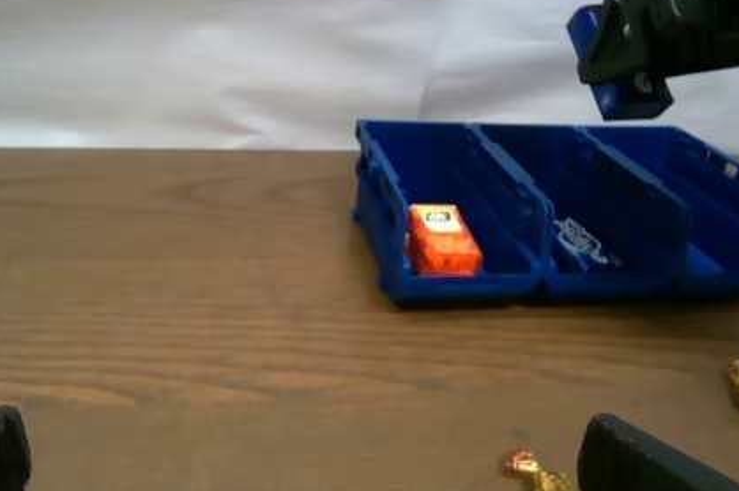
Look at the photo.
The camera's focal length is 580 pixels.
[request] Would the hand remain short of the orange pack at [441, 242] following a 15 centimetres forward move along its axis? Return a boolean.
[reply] True
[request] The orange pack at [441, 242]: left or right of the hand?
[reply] Right.
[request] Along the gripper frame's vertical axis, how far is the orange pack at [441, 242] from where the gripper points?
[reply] Down 10.6 centimetres.
